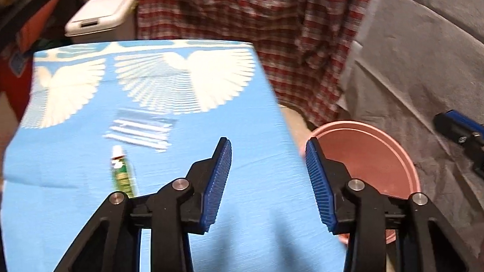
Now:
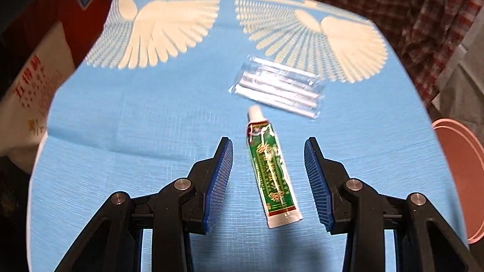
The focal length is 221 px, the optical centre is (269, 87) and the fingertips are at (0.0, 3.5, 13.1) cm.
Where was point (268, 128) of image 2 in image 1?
[124, 161]
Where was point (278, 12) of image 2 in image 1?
[149, 59]
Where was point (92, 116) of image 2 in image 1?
[29, 163]
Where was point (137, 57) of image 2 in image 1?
[51, 117]
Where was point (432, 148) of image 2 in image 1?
[281, 161]
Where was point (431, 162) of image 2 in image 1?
[276, 176]
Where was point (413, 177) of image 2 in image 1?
[250, 193]
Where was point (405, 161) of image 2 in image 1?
[244, 178]
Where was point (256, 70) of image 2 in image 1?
[123, 116]
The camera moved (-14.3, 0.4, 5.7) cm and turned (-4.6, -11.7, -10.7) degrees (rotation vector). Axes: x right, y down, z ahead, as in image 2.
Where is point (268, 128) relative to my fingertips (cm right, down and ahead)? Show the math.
In image 1: (124, 161)
Lens distortion: too large to triangulate
Depth ≈ 20.4 cm
Right of the camera = (x - centre x) × depth / focal length = (268 - 269) × 20.4 / 221 = -0.1 cm
Down from the camera = (y - centre y) × depth / focal length = (128 - 87) × 20.4 / 221 = 3.8 cm
Offset = (right, down, depth) - fingertips = (-0.1, 3.8, 20.4) - (0.0, 3.5, 13.1) = (-0.1, 0.3, 7.3) cm
Between the fingers? no
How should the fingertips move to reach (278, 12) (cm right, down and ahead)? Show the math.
In image 1: (149, 59)
Lens distortion: too large to triangulate
Depth ≈ 34.2 cm
Right of the camera ≈ 1.5 cm
Down from the camera ≈ -12.0 cm
Offset = (right, down, depth) - fingertips = (1.5, -12.0, 34.2) - (0.0, 3.5, 13.1) = (1.5, -15.5, 21.1) cm
Between the fingers? no
